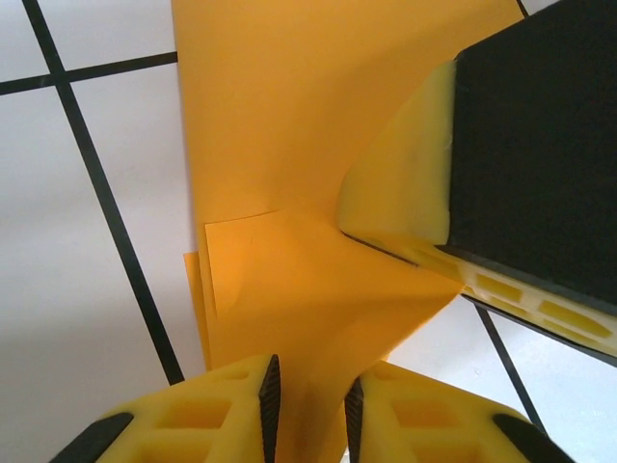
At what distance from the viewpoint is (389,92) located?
0.143 metres

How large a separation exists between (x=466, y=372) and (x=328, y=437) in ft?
0.194

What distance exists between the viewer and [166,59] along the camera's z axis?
0.122 metres

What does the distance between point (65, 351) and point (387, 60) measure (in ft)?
0.469

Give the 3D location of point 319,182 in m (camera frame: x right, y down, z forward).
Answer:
(0.004, -0.017, 0.125)

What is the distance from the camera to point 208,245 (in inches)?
4.34

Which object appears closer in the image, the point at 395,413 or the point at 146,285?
the point at 395,413

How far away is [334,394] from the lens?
8.8 centimetres

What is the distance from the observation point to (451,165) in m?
0.061

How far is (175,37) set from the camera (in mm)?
125

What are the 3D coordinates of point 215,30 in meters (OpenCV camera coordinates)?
(-0.031, -0.069, 0.129)

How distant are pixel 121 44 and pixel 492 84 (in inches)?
4.39

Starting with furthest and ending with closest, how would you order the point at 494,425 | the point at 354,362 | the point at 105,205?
the point at 105,205 → the point at 354,362 → the point at 494,425

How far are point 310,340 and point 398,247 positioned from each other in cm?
4.3

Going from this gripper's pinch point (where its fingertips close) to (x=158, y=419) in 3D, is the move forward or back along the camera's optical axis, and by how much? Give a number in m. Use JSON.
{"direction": "back", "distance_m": 0.030}

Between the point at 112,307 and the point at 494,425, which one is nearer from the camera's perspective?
the point at 494,425

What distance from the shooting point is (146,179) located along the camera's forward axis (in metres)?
0.112

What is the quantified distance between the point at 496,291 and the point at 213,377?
2.26 inches

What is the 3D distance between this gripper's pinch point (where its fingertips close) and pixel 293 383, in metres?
0.012

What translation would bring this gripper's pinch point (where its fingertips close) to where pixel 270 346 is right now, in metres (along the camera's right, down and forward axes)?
(-0.011, -0.003, 0.012)

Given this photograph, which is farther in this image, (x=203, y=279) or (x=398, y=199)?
(x=203, y=279)

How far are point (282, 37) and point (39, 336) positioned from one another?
0.119 m

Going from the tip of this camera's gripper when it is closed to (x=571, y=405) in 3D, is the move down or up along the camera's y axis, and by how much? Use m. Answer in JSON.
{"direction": "down", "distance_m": 0.027}

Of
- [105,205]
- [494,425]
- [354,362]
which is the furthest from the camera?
[105,205]

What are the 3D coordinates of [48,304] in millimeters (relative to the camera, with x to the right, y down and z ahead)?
(-66, 18, 97)

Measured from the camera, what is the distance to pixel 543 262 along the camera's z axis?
50 millimetres

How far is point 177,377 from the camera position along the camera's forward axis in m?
0.102
